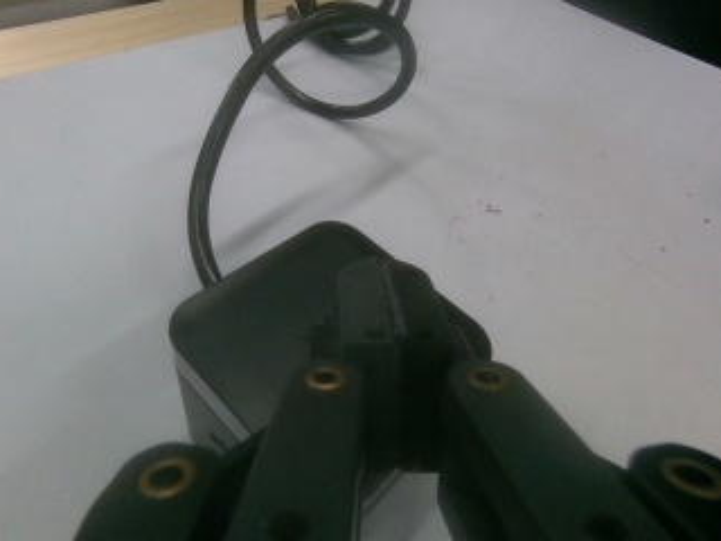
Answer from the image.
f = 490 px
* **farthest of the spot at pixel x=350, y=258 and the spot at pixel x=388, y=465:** the spot at pixel x=350, y=258
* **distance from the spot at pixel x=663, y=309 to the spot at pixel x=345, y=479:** 21.7cm
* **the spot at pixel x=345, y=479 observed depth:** 5.4cm
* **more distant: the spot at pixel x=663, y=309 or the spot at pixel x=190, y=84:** the spot at pixel x=190, y=84
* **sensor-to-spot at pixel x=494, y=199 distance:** 25.2cm
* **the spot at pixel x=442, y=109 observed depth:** 30.0cm
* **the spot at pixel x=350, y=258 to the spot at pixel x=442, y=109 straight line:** 20.6cm
